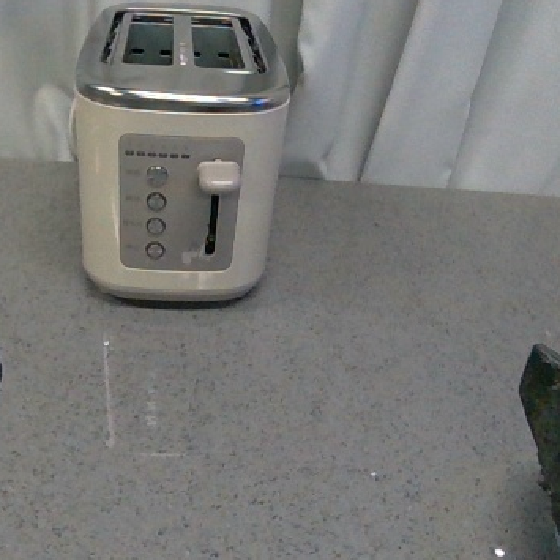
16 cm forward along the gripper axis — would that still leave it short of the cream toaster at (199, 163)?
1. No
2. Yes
2.
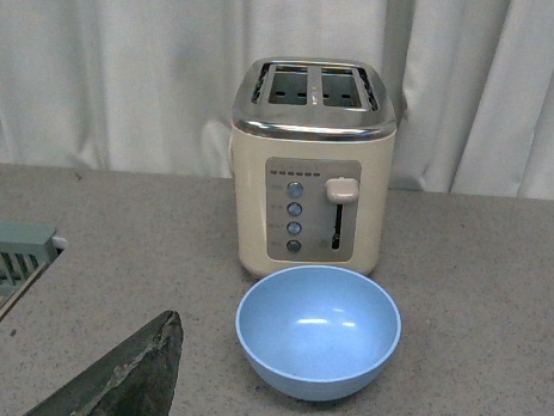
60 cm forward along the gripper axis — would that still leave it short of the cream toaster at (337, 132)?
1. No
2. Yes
1.
